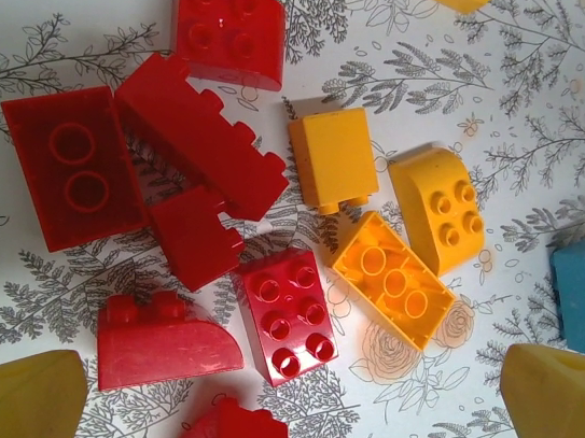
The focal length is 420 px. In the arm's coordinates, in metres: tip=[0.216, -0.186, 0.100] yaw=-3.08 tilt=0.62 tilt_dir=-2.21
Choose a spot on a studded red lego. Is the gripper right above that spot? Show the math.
Studded red lego: at (230, 28)
Going straight down, the gripper lands at: (203, 299)
Gap right in the image ≈ 0.006 m
Gap up in the image ≈ 0.104 m
Image right, in the arm's axes = (cos(yaw), sin(yaw)) = (cos(-3.08), sin(-3.08)) = (-0.998, -0.062)
Image up, in the arm's axes = (-sin(yaw), cos(yaw)) = (0.062, -0.998)
Move = gap right × image right + gap up × image up = 0.006 × (-0.998, -0.062) + 0.104 × (0.062, -0.998) = (0.000, -0.104) m
Goal = tip + move = (0.216, -0.186) + (0.000, -0.104) = (0.216, -0.290) m
Length of the move = √(0.000² + (-0.104)²) = 0.104 m
Lined up (within 0.02 m)? 0.104 ≥ 0.02, so no
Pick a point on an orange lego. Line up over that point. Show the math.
Orange lego: at (375, 260)
Going straight down, the gripper lands at: (203, 299)
Gap right in the image ≈ 0.072 m
Gap up in the image ≈ 0.014 m
Image right, in the arm's axes = (cos(yaw), sin(yaw)) = (cos(-3.08), sin(-3.08)) = (-0.998, -0.062)
Image up, in the arm's axes = (-sin(yaw), cos(yaw)) = (0.062, -0.998)
Move = gap right × image right + gap up × image up = 0.072 × (-0.998, -0.062) + 0.014 × (0.062, -0.998) = (-0.071, -0.018) m
Goal = tip + move = (0.216, -0.186) + (-0.071, -0.018) = (0.145, -0.204) m
Length of the move = √((-0.071)² + (-0.018)²) = 0.073 m
Lined up before moving (within 0.02 m)? 0.073 ≥ 0.02, so no
